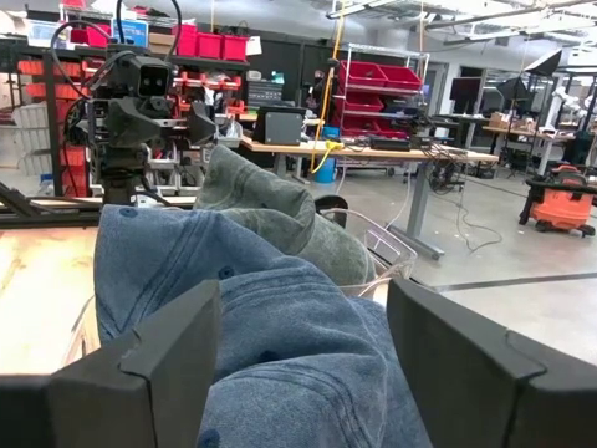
distance camera point [127, 92]
1.8ft
distance camera point [234, 412]
0.5ft
distance camera point [498, 316]
7.8ft
